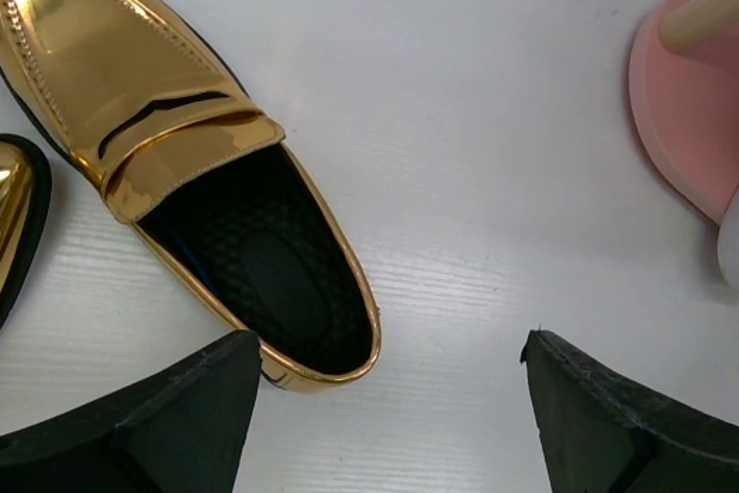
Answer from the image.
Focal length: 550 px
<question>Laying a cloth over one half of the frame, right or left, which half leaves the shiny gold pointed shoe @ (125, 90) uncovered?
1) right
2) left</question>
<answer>1</answer>
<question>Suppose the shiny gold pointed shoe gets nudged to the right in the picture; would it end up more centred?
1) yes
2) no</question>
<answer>1</answer>
